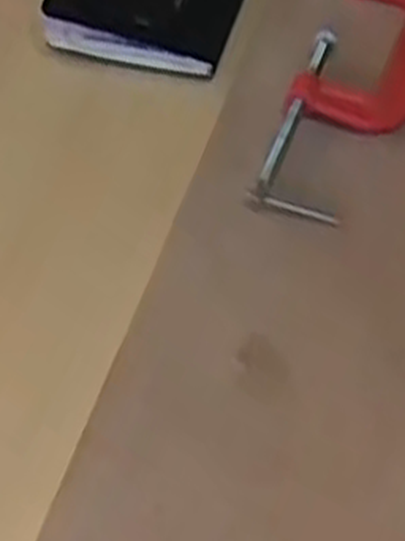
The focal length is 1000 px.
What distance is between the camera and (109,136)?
867 millimetres

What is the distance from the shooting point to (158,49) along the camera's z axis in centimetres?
85.0

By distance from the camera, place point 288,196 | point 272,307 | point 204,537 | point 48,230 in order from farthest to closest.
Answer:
point 48,230 > point 288,196 > point 272,307 > point 204,537

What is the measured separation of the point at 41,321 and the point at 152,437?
0.658 ft

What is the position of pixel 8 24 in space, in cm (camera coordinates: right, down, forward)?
(-15.5, -19.6, 86.5)

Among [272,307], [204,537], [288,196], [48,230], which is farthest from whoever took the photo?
[48,230]

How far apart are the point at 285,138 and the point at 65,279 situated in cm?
20.8

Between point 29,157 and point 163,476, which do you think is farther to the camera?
point 29,157

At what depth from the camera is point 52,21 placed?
0.866m

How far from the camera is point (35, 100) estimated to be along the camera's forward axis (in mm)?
854

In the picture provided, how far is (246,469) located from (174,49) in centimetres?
38.1

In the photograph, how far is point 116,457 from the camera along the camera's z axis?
605 millimetres

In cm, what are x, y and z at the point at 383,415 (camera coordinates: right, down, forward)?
(11.9, 9.5, 64.9)

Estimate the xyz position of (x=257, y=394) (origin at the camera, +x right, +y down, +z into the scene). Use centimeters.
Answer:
(3.5, 8.1, 65.1)

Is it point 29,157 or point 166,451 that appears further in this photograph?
point 29,157

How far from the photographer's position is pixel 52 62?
863 mm

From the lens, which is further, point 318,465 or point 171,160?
point 171,160

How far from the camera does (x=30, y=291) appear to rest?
2.630ft

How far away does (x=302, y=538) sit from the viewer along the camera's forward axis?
589mm

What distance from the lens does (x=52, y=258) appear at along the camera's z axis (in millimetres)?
824

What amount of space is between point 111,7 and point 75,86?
0.069m

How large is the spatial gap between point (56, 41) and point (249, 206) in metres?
0.247

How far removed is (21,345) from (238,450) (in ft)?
0.716
